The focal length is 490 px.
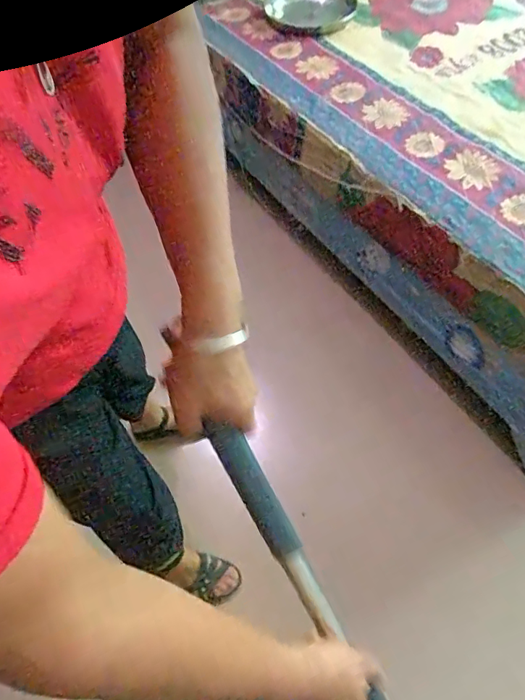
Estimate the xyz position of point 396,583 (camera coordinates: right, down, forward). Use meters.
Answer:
(0.413, 0.719, 1.491)

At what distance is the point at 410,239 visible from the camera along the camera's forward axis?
1.068 meters

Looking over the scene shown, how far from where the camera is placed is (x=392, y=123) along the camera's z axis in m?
1.173

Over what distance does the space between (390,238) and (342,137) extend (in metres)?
0.266

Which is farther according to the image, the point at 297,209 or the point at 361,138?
the point at 297,209

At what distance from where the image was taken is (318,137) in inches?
47.03

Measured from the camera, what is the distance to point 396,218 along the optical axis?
3.539 feet

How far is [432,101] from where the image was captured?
1.202m

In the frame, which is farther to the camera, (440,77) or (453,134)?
(440,77)

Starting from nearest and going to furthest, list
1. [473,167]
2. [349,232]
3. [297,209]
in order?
[473,167] → [349,232] → [297,209]

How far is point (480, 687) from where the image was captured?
125.4 cm

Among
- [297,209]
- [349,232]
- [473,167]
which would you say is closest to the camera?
[473,167]

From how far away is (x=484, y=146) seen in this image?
108.3 centimetres

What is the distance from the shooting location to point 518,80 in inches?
48.16

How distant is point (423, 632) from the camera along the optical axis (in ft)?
4.523

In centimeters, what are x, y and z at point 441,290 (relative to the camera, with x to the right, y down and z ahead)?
(39.0, -13.0, 106.5)

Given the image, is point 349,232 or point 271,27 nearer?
point 349,232

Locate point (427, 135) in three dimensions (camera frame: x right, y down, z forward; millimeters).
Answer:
(379, -490, 1125)

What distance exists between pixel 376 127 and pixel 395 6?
23.95 inches

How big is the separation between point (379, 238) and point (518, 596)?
3.495 feet

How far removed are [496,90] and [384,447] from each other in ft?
3.602

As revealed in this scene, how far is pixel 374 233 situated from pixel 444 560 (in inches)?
40.07

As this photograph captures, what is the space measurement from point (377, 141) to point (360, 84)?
0.252 meters
